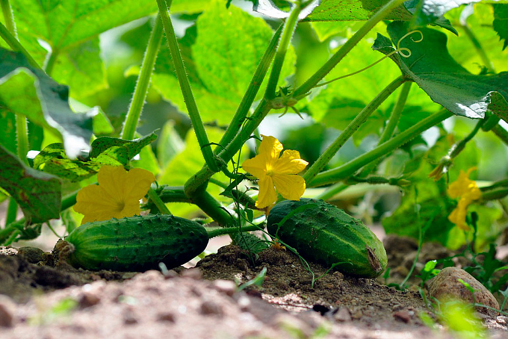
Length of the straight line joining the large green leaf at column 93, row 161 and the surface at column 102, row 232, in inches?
2.9
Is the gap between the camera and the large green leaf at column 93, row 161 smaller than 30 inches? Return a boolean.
true
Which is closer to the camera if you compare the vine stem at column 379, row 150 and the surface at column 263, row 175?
surface at column 263, row 175
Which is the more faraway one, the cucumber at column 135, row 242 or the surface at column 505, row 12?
surface at column 505, row 12
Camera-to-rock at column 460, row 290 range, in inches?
20.6
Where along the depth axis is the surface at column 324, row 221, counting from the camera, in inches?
22.0
